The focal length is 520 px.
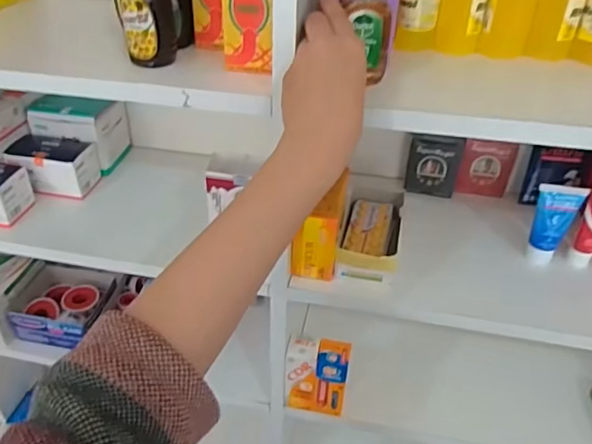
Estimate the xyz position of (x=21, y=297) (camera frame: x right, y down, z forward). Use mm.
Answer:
(-415, 114, 773)

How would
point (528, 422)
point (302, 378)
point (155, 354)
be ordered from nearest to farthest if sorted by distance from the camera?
point (155, 354), point (302, 378), point (528, 422)

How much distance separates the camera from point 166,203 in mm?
774

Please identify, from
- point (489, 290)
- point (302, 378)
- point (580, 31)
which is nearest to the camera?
point (580, 31)

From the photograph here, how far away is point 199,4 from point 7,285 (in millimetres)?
510

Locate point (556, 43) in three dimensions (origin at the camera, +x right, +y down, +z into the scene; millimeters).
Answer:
(249, -171, 515)

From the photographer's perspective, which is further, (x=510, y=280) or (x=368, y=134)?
(x=368, y=134)

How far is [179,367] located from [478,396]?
584 mm

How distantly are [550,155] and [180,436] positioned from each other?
1.882 ft

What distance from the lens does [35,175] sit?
0.67m

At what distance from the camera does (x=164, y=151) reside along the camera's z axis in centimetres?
81.6

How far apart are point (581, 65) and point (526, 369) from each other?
0.44 meters

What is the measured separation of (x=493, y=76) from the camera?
541mm

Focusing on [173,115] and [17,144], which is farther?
[173,115]

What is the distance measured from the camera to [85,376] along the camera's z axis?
29.7cm

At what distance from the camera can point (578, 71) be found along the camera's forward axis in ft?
1.74

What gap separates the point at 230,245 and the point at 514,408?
585mm

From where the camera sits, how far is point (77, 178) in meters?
0.67

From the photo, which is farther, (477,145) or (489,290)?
(477,145)

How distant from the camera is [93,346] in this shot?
1.017 ft

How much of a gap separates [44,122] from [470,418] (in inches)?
28.39

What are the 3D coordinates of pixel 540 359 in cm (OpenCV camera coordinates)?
(34.7, 19.5, 76.2)

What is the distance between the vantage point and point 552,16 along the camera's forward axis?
502 millimetres
